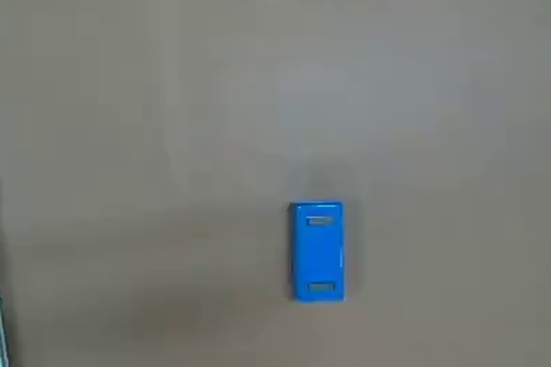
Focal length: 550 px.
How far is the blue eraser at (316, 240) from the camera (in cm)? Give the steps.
Real size ≈ 11.0 cm
Opposite edges: (316, 201), (316, 301)
Size in the image = 301 − 201 = 100 px
Distance from the camera = focal length × real size ÷ size in the image = 550 × 11.0 ÷ 100 = 60.5 cm
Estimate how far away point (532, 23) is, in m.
0.61
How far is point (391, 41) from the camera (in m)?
0.60
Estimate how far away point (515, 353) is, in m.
0.64
